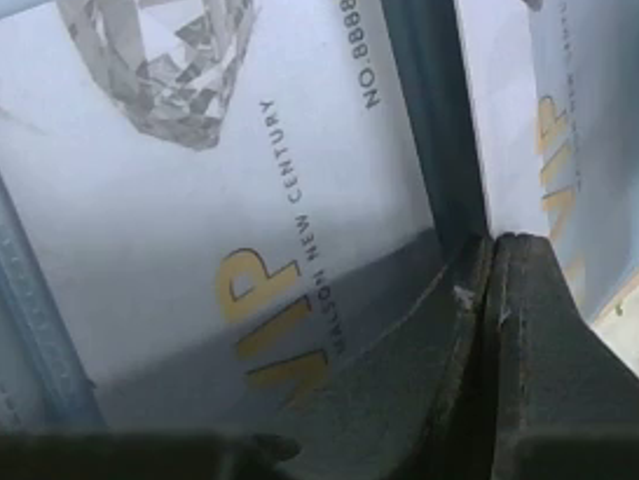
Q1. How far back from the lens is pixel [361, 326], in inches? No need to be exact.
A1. 6 inches.

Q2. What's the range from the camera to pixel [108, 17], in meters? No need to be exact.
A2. 0.12 meters or so.

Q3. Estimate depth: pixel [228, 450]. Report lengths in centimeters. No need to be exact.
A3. 4 centimeters.

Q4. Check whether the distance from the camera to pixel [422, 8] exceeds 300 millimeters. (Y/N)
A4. N.

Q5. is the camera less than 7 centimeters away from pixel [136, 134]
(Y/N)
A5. N.

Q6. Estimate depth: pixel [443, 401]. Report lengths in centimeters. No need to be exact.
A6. The depth is 9 centimeters.

